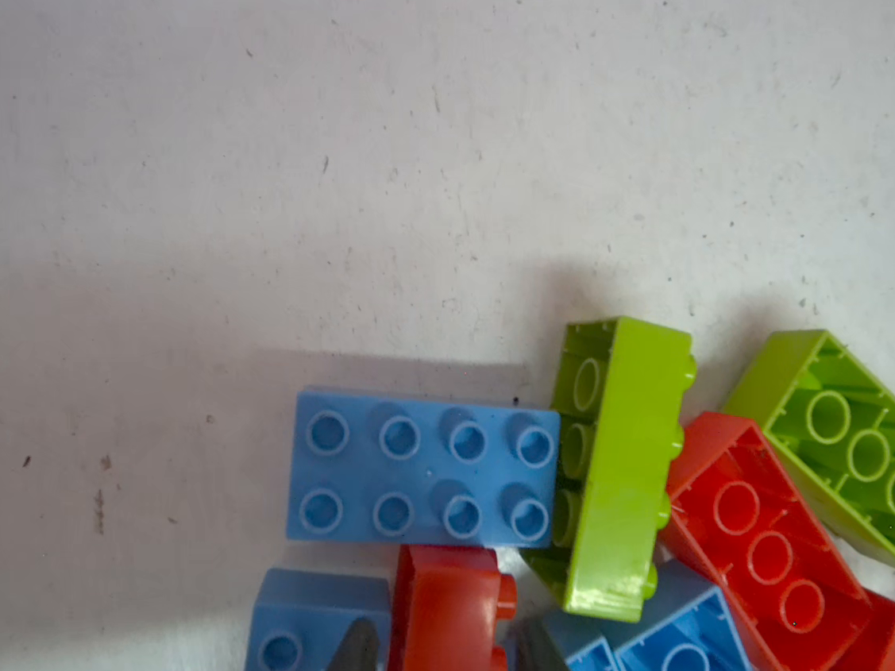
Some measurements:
Query: If you rotated the image a full 360 degrees, which side of the blue lego at (306, 612) would the lime green lego at (889, 483) be on, right or left?
Result: Right
Query: After rotating the image 360 degrees, is the lime green lego at (889, 483) on the right or left of the blue lego at (306, 612)?
Result: Right
